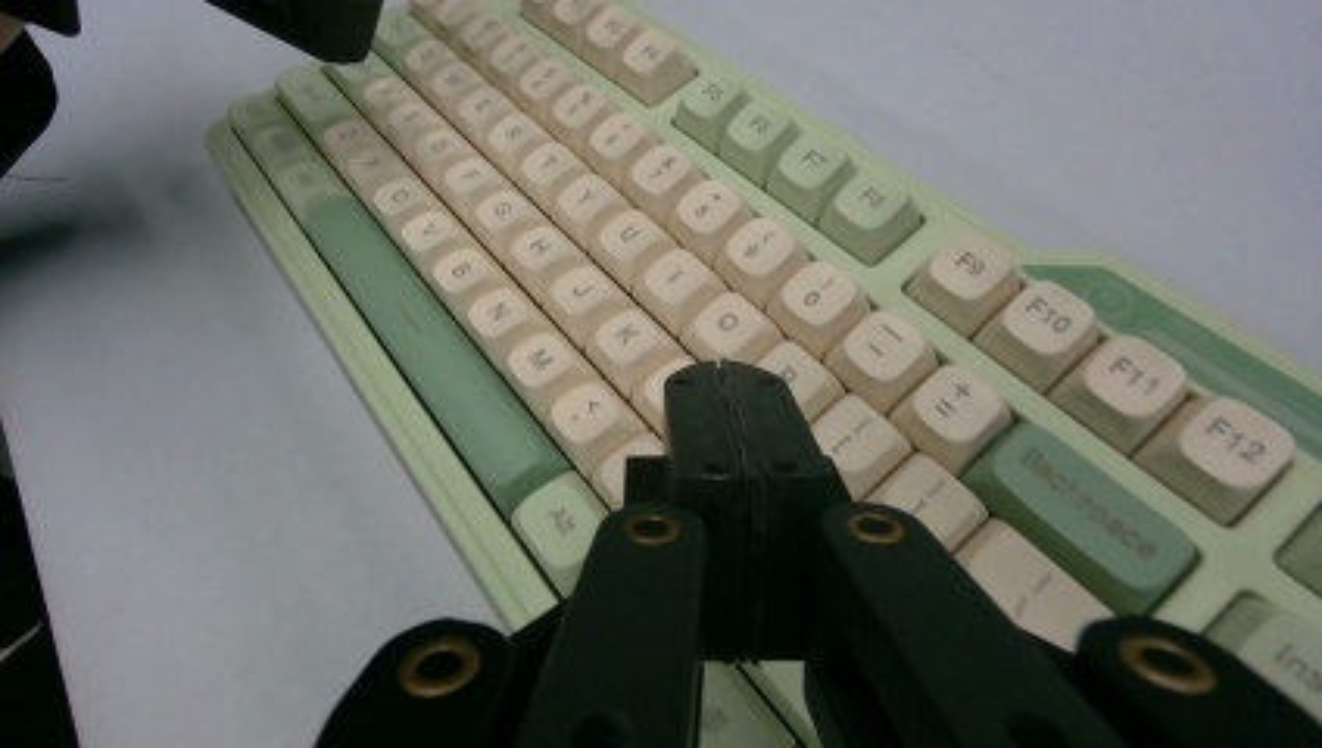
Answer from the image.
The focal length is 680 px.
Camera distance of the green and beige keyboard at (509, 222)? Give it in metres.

Looks like 0.182 meters.

